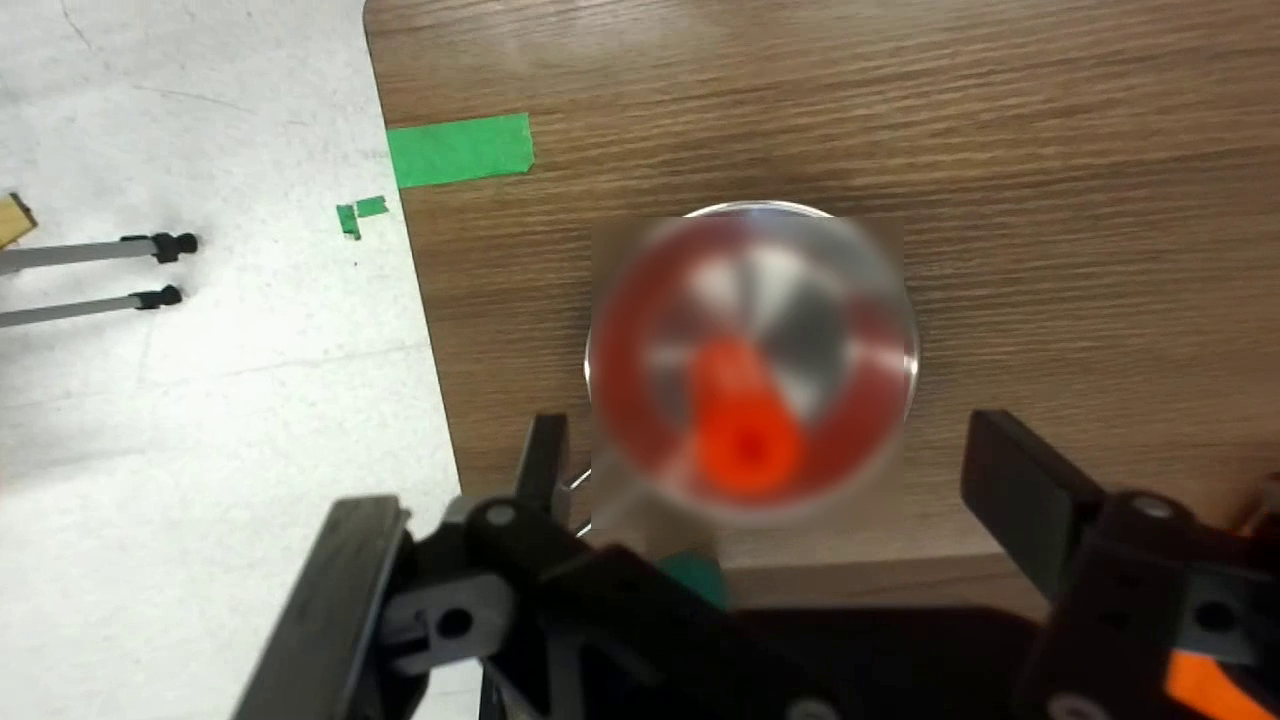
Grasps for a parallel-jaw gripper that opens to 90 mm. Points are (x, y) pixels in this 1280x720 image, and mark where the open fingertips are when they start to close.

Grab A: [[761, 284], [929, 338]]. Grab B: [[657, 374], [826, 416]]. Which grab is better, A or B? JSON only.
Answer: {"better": "B", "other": "misses"}

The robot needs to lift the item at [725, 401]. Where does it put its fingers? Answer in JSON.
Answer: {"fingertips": [[665, 461], [806, 384]]}

